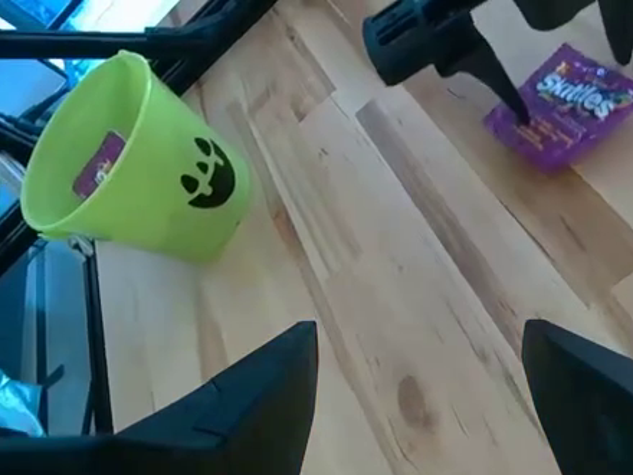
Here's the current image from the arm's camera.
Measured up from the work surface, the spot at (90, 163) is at 92 millimeters.
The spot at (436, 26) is 91 millimeters above the work surface.
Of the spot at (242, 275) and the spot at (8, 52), the spot at (242, 275) is lower.
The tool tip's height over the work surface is 153 millimeters.
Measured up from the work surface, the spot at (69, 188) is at 93 millimeters.
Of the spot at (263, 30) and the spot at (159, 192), the spot at (263, 30) is lower.
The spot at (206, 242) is 16 millimeters above the work surface.
